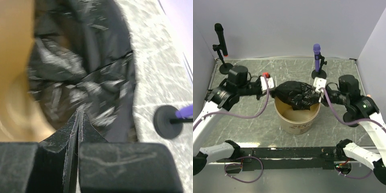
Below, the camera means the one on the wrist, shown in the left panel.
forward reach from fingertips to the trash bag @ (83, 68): 57 mm
